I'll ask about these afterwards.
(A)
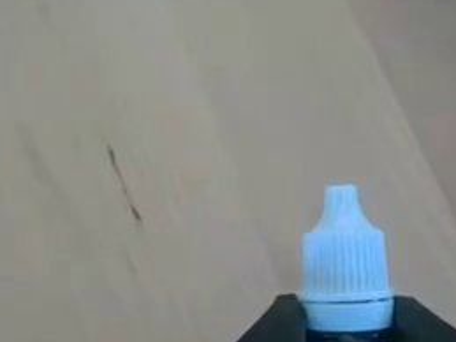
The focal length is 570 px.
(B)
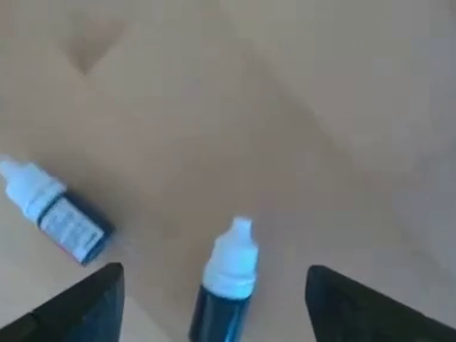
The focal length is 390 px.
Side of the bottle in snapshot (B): left.
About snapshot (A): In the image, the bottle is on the right.
